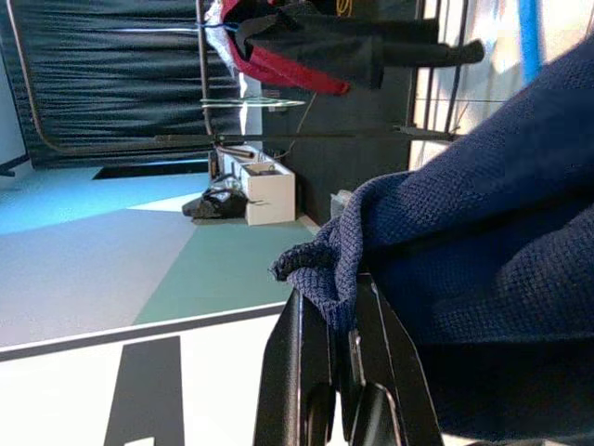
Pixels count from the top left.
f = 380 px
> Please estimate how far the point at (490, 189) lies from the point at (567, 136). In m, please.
0.02
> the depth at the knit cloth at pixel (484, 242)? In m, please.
0.09
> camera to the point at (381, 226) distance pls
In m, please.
0.09
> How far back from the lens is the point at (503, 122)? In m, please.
0.09
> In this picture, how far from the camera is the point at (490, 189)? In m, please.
0.08
